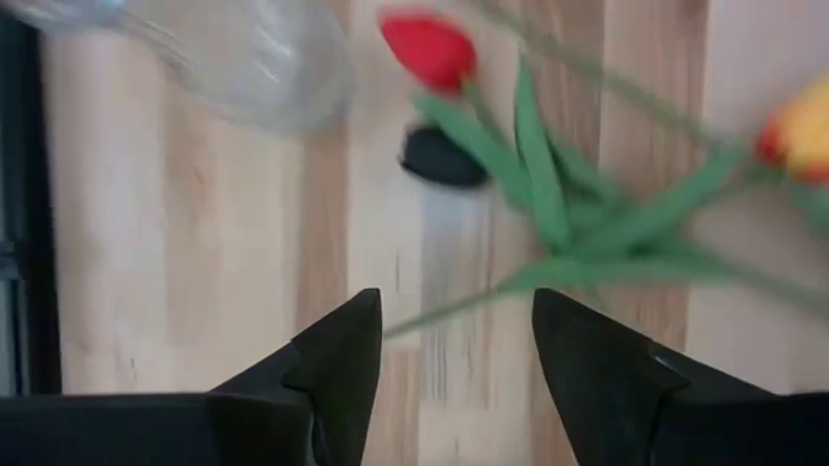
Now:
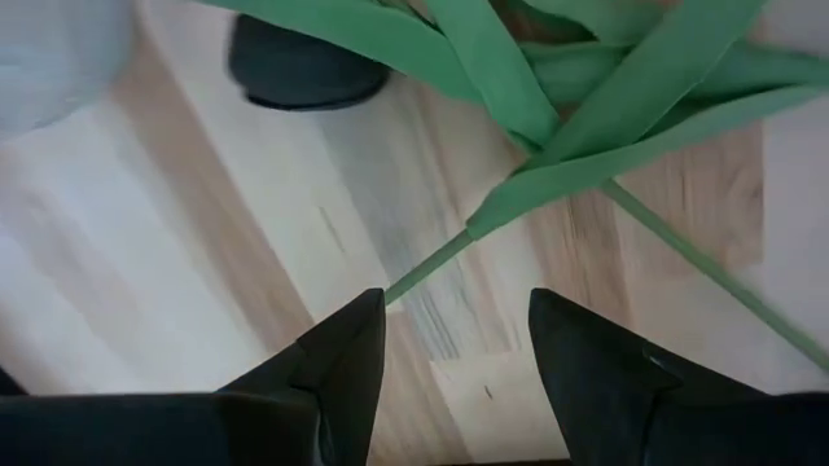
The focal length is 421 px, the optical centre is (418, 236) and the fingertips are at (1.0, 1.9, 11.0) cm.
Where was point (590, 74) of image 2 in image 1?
[596, 219]
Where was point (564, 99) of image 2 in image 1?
[582, 226]
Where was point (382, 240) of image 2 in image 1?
[428, 291]
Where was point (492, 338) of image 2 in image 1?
[477, 395]
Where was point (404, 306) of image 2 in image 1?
[421, 341]
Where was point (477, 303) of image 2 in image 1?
[476, 361]
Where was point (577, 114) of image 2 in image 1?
[588, 237]
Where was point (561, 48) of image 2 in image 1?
[584, 200]
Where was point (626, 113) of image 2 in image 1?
[619, 244]
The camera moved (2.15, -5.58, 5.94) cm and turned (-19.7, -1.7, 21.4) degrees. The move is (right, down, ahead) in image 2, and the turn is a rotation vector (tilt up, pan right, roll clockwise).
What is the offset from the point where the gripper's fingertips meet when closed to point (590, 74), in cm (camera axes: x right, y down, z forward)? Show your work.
Match in image 1: (596, 219)
Lens distortion: small
Without the rotation = (596, 219) rotated by (19.7, 1.7, -21.4) degrees = (581, -9)
Shift in y = -9 - 74 = -83 px
Pixels from centre = -9 - 236 = -245 px
Depth = (focal length * move down - pixels from centre * move ahead) / shift = (421 * (-5.58) - (-245) * 5.94) / (-83) = (-2349.18 - (-1455.3)) / (-83) = -893.88 / (-83) = 10.8 cm
Right of the camera = (x - centre x) * depth / focal length = (590 - 418) * 10.8 / 421 = 4.4 cm
Down from the camera = (y - centre y) * depth / focal length = (74 - 236) * 10.8 / 421 = -4.2 cm
Offset = (right, down, depth) - fingertips = (4.4, -4.2, 10.8) - (1.0, 1.9, 11.0) = (3.4, -6.1, -0.2) cm
Between the fingers? no
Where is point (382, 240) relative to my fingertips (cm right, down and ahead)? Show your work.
Match in image 1: (428, 291)
Lens distortion: small
Without the rotation = (428, 291) rotated by (19.7, 1.7, -21.4) degrees = (433, 138)
Shift in y = 138 - 240 = -102 px
Pixels from centre = 138 - 236 = -98 px
Depth = (focal length * move down - pixels from centre * move ahead) / shift = (421 * (-5.58) - (-98) * 5.94) / (-102) = (-2349.18 - (-582.12)) / (-102) = -1767.06 / (-102) = 17.3 cm
Right of the camera = (x - centre x) * depth / focal length = (382 - 418) * 17.3 / 421 = -1.5 cm
Down from the camera = (y - centre y) * depth / focal length = (240 - 236) * 17.3 / 421 = 0.2 cm
Offset = (right, down, depth) - fingertips = (-1.5, 0.2, 17.3) - (1.0, 1.9, 11.0) = (-2.5, -1.7, 6.3) cm
Between the fingers? no
